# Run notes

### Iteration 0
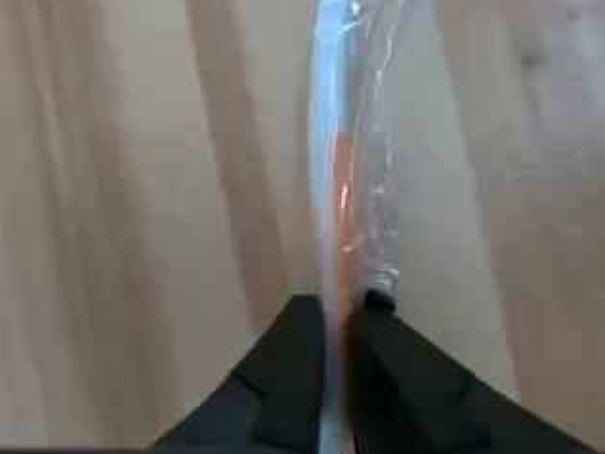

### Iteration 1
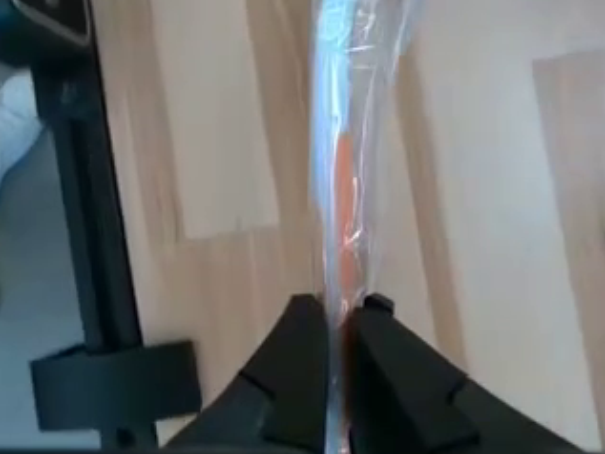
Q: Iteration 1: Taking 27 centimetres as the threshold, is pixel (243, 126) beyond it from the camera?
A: no
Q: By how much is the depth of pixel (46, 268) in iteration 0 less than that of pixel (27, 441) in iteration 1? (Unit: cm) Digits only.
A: 97.8

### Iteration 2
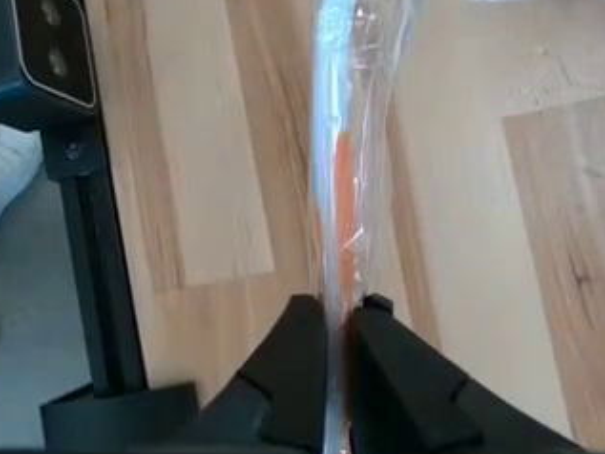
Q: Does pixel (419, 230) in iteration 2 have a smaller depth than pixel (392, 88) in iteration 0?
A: no
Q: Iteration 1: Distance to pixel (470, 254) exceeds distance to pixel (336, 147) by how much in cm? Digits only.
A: 9.7
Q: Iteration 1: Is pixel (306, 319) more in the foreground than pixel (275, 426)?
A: no
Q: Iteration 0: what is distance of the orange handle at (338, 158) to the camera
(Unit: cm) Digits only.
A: 10.2
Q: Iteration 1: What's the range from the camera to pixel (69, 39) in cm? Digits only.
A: 19.1
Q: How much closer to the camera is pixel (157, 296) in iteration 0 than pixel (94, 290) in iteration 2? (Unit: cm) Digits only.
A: 11.8
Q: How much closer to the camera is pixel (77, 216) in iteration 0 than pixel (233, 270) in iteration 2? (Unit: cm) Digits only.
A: 11.4
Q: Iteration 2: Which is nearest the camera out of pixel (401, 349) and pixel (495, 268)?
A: pixel (401, 349)
